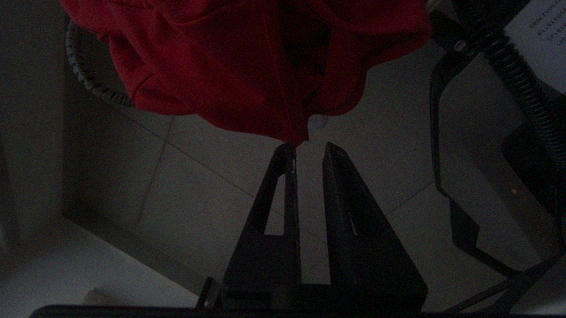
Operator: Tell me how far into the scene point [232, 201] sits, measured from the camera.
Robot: 87.5cm
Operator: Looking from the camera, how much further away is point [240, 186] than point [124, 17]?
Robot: 67.9cm
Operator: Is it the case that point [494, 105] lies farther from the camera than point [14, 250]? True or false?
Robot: False
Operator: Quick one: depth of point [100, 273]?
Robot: 105.4cm
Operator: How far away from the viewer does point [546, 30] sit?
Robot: 24.3cm
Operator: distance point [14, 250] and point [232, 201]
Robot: 73.2cm
